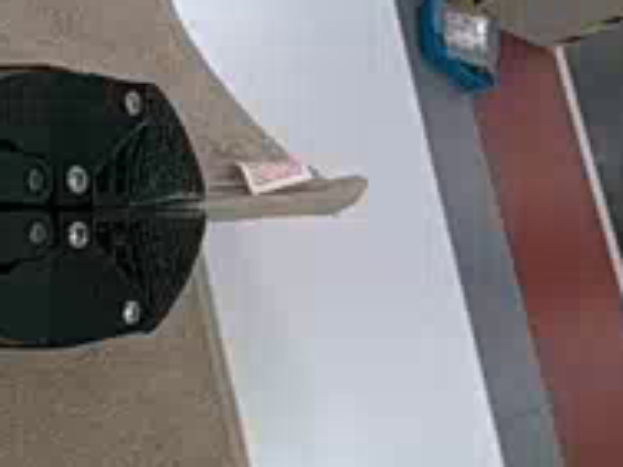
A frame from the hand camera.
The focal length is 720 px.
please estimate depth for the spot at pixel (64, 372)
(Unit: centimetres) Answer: 27.9 centimetres
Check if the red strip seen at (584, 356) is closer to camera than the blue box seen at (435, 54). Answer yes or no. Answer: no
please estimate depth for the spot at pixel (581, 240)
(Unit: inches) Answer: 108.8 inches
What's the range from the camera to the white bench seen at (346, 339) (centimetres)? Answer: 40.1 centimetres
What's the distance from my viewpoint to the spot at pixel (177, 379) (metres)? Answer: 0.308 metres
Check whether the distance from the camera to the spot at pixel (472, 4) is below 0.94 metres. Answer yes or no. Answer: no
